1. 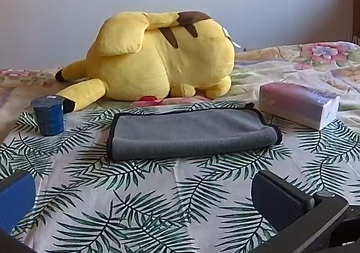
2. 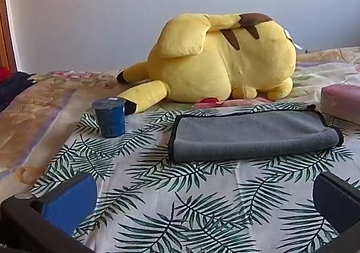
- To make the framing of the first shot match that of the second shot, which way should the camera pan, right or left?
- Left
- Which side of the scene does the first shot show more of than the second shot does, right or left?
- Right
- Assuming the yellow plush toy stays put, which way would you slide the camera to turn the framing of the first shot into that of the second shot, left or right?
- Left
